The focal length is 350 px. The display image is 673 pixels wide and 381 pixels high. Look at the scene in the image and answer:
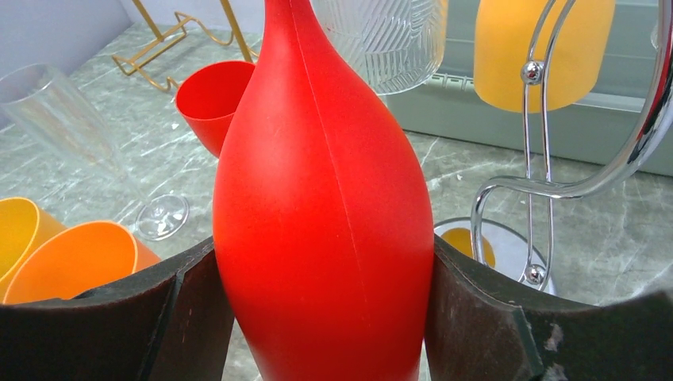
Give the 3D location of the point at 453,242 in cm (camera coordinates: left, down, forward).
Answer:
(-11.9, 5.8, 37.0)

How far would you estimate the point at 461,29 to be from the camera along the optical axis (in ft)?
1.099

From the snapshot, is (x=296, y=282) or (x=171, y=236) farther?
(x=171, y=236)

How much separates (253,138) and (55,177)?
1.946 ft

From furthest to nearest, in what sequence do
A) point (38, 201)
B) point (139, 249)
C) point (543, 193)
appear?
point (38, 201), point (139, 249), point (543, 193)

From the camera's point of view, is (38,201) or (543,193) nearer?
(543,193)

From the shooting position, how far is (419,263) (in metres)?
0.097

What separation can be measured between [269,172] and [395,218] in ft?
0.111

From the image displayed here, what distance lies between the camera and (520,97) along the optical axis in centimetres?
22.8

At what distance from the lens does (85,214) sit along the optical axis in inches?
18.19

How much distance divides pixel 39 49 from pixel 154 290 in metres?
0.830

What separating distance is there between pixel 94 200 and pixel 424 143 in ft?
1.524

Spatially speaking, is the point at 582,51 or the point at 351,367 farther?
the point at 582,51

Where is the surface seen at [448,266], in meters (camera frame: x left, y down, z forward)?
(-0.030, 0.022, 0.098)

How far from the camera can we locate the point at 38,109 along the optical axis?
270 mm

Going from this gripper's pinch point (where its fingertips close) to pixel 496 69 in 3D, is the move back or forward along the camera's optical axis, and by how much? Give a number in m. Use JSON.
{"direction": "forward", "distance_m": 0.074}

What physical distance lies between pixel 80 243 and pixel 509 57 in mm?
317

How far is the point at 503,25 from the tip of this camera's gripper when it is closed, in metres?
0.163

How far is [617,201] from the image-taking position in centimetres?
38.2

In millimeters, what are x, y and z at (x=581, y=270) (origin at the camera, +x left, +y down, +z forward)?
(-240, 82, 343)

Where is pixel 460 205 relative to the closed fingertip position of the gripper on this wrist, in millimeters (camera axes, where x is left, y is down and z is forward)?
(-144, 0, 254)

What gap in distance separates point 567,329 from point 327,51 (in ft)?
0.245

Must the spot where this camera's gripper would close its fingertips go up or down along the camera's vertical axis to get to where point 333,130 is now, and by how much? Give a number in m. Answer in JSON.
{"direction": "up", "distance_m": 0.033}

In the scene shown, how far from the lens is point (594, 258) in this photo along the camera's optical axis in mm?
349

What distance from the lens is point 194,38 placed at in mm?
706

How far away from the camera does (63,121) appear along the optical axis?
288mm

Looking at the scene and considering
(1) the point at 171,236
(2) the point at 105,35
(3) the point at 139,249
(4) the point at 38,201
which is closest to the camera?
(3) the point at 139,249
